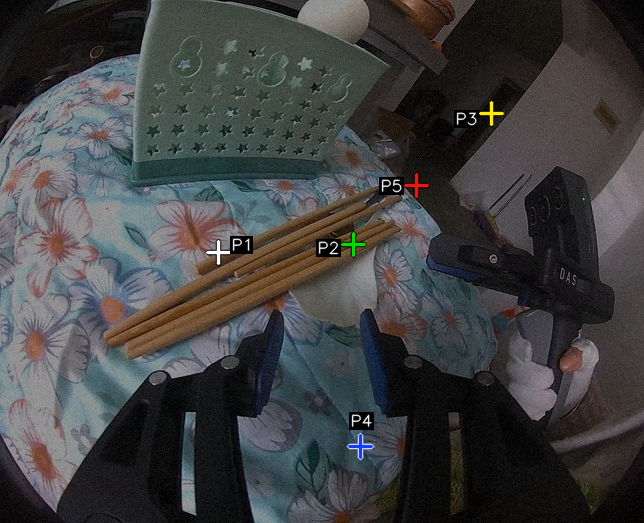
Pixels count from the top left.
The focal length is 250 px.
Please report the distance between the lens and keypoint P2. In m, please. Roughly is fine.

0.20 m

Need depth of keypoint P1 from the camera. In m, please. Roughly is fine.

0.15 m

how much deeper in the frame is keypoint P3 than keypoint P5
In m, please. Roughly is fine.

1.42 m

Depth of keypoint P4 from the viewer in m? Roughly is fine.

0.11 m

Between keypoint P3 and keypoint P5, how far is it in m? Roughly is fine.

3.52 m

